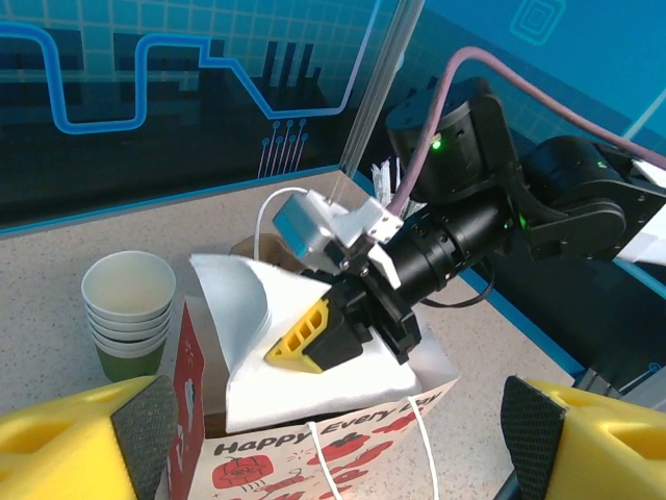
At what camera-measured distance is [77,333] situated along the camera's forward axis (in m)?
0.534

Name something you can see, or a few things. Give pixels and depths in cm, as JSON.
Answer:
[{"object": "takeout coffee", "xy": [127, 298], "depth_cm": 43.4}]

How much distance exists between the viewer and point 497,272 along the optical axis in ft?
2.915

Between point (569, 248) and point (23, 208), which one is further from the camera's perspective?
point (23, 208)

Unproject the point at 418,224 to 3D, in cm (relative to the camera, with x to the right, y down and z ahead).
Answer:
(6.1, -1.8, 28.7)

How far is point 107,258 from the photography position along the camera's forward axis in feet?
1.389

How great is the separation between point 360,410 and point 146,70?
0.596 m

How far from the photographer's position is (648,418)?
70 millimetres

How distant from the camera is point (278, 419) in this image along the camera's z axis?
279mm

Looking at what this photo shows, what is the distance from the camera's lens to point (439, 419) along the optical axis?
24.03 inches

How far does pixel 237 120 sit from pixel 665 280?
0.813 metres

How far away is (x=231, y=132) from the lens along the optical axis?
2.636ft

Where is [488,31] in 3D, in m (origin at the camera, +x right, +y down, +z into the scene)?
(0.300, -0.418, 0.772)

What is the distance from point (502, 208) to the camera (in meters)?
0.280

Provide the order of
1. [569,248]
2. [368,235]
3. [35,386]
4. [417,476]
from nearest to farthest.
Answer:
[368,235] → [569,248] → [35,386] → [417,476]

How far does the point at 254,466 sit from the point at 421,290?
17.8 cm

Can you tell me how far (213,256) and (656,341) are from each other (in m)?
0.804

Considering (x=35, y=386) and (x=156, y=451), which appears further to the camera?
(x=35, y=386)
